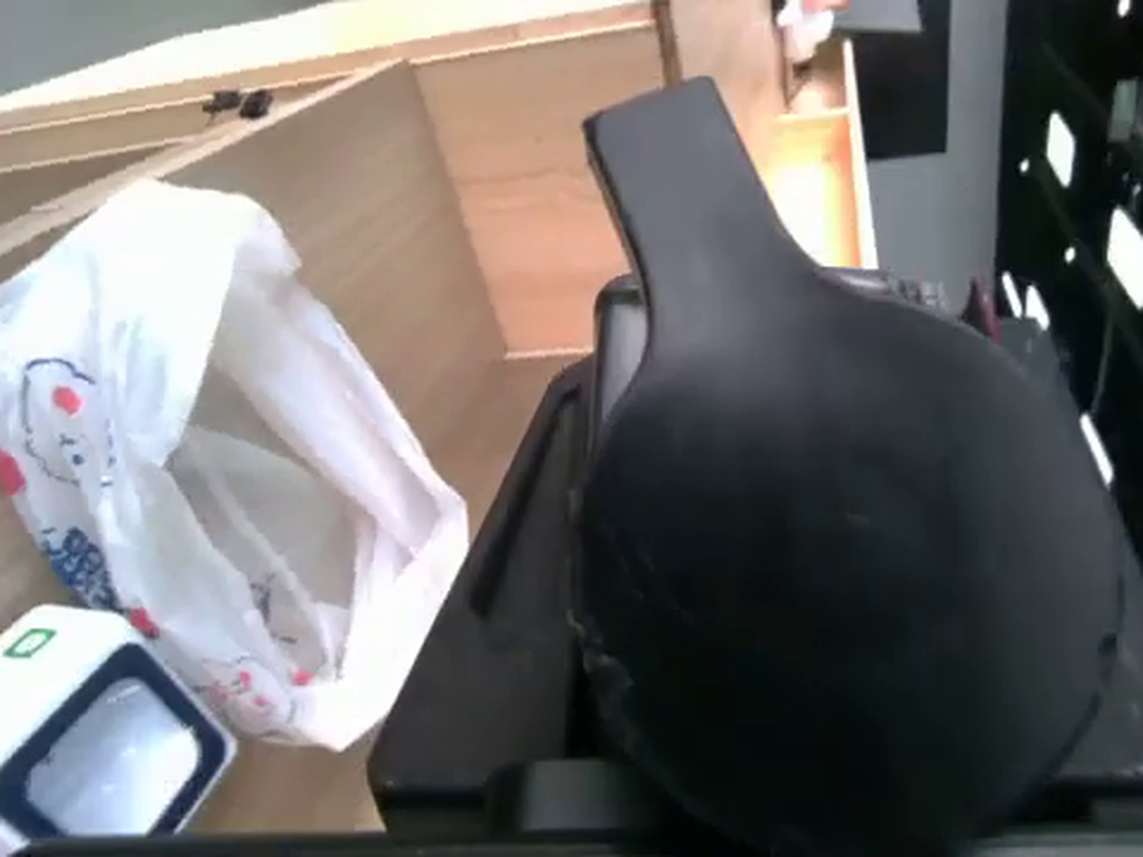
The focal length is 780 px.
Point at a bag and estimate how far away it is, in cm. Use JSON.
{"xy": [234, 453], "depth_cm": 49.6}
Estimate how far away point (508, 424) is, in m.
0.92
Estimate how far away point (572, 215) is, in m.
0.80
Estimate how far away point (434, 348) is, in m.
0.77
